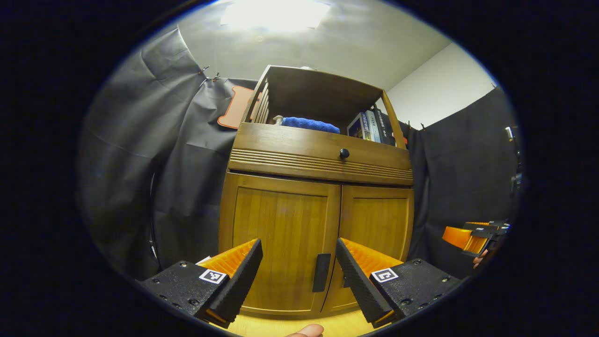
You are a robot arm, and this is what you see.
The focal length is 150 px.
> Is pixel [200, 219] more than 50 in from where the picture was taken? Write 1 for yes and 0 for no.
0
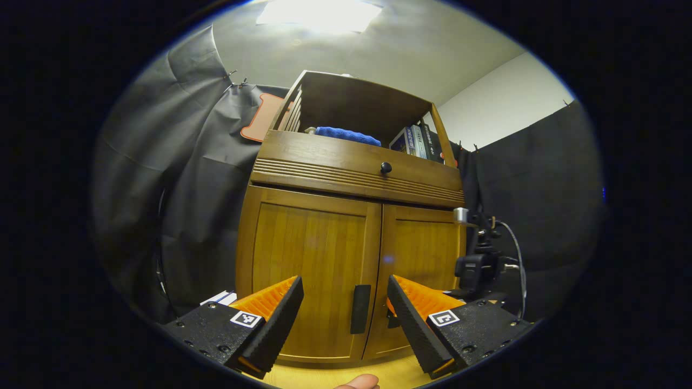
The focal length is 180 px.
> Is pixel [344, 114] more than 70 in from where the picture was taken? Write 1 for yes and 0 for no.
0
